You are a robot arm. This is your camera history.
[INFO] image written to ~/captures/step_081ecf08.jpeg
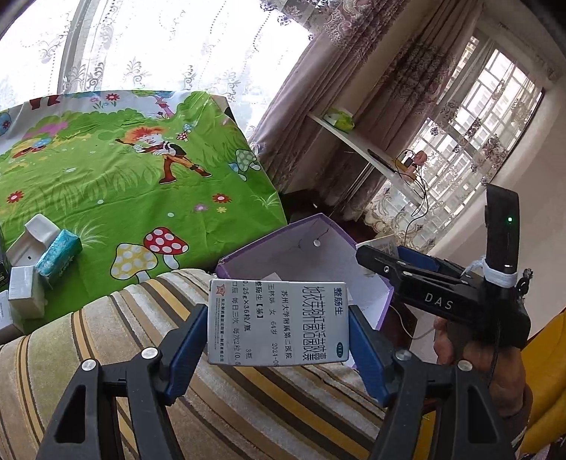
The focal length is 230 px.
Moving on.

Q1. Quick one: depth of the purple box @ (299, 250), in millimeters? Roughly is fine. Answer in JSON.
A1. {"answer_mm": 576}

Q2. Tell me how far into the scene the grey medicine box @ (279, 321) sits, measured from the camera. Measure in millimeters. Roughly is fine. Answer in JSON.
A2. {"answer_mm": 98}

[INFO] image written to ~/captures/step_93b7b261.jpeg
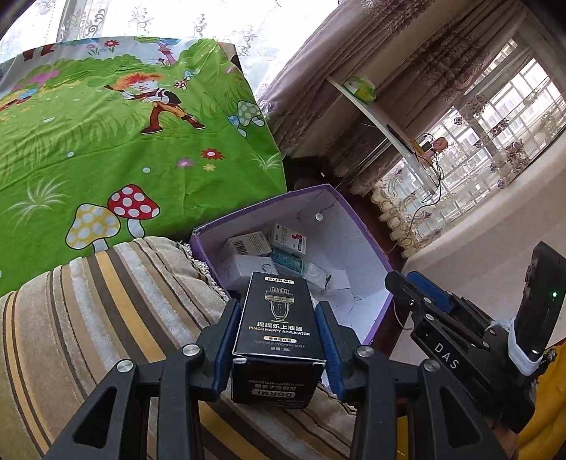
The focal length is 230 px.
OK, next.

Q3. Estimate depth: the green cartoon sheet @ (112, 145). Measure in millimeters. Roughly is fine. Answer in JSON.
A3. {"answer_mm": 239}

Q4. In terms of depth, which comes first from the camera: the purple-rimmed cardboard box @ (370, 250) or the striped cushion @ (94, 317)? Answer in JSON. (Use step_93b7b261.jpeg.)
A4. {"answer": "striped cushion"}

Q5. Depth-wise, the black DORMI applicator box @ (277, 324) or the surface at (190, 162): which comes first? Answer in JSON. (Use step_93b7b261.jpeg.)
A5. {"answer": "black DORMI applicator box @ (277, 324)"}

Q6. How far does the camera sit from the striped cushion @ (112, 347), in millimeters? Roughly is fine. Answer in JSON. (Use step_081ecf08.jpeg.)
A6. {"answer_mm": 108}

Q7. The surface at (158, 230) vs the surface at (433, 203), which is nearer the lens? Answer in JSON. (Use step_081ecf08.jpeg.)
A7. {"answer": "surface at (158, 230)"}

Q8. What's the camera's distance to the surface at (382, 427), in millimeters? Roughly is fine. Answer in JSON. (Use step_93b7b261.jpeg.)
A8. {"answer_mm": 39}

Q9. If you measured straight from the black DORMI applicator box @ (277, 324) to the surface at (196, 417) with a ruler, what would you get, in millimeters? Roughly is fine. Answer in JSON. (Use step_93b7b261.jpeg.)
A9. {"answer_mm": 56}

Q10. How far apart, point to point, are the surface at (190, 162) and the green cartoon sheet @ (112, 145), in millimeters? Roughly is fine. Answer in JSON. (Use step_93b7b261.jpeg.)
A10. {"answer_mm": 121}

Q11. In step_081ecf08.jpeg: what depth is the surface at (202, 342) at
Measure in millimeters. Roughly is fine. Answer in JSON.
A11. {"answer_mm": 90}

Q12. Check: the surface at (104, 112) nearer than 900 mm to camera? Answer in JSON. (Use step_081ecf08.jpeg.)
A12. {"answer": true}

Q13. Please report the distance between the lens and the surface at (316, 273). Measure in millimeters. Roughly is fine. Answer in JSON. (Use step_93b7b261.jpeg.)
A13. {"answer_mm": 411}

